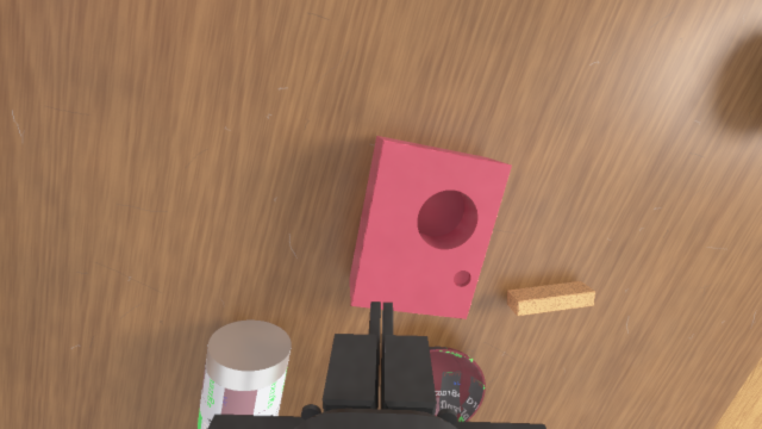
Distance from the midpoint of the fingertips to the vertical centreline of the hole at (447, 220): 5 cm
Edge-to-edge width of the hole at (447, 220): 4 cm
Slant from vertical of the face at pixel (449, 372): 90 deg
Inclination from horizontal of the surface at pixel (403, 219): 0 deg
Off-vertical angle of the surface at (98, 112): 90 deg
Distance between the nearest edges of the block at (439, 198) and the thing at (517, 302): 5 cm
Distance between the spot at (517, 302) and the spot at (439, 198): 11 cm
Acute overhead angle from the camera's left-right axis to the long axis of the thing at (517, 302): 4 deg
